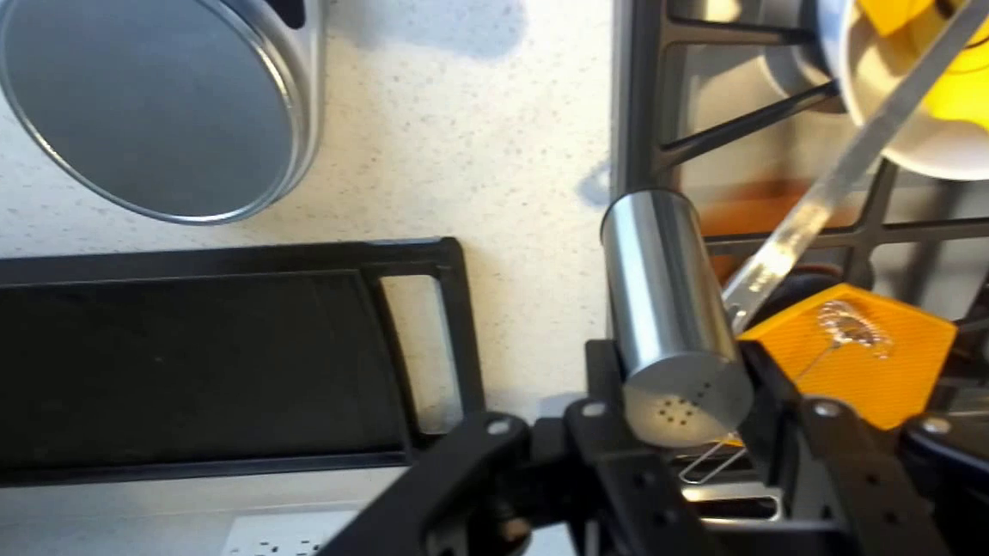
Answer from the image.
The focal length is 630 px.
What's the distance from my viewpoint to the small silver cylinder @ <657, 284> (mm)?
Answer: It's 162 mm away.
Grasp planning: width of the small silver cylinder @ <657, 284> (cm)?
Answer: I'd estimate 2.8 cm.
